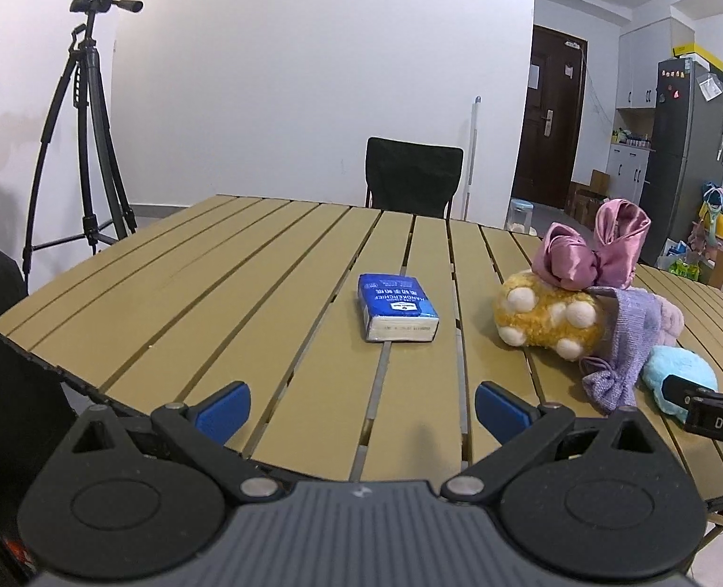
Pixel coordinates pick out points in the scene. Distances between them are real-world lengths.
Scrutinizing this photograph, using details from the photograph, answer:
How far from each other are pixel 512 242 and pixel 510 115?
1.301 metres

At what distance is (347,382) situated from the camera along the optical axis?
0.229m

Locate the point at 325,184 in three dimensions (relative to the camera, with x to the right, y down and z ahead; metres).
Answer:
(-0.190, -0.577, 1.799)

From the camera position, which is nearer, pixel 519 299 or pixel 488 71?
pixel 519 299

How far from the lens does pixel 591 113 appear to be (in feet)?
9.983

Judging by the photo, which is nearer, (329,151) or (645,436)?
(645,436)

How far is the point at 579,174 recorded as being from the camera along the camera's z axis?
340.2 cm

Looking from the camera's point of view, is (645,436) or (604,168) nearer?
(645,436)

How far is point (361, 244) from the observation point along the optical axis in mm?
470

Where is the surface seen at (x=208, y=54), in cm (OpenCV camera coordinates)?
(-88.9, -138.8, 155.7)

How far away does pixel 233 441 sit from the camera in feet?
0.574

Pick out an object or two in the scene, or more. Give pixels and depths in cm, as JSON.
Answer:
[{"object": "blue tissue pack", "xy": [396, 308], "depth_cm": 26.9}, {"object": "slatted table", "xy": [271, 285], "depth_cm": 34.5}, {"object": "yellow plush", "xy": [540, 315], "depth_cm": 25.0}, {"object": "black chair", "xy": [412, 179], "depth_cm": 125.1}]

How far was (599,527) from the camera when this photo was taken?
0.040m

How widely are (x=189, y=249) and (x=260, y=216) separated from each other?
16.9cm

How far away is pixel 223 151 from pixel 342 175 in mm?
728

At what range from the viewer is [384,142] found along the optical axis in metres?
1.226

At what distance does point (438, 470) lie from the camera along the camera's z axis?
0.558 feet

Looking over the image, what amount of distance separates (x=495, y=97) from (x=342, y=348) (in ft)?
5.515
